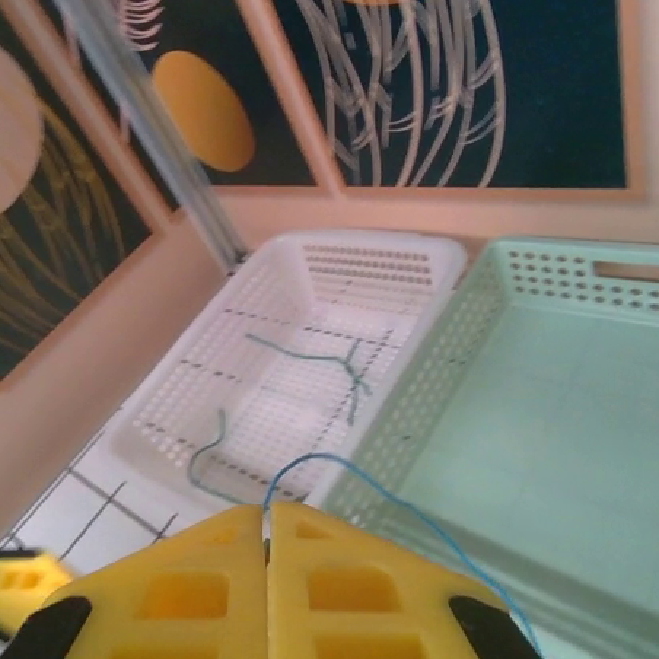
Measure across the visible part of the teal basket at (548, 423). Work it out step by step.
Actual size ≈ 32.5 cm
Opposite edges: (533, 239), (533, 620)
Apparent size = 620 - 239 = 381 px
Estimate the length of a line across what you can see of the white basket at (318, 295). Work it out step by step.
Actual size ≈ 35.1 cm
Opposite edges: (167, 500), (396, 233)
Apparent size = √((396 - 167)² + (500 - 233)²) = 352 px
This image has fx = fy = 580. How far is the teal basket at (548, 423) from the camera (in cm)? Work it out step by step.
Distance = focal length · actual size / apparent size = 580 · 32.5 / 381 = 49.5 cm
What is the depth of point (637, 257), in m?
0.481
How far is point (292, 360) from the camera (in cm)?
69.1
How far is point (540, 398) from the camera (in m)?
0.512
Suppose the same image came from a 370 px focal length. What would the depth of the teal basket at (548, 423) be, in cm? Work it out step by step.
Distance = focal length · actual size / apparent size = 370 · 32.5 / 381 = 31.6 cm
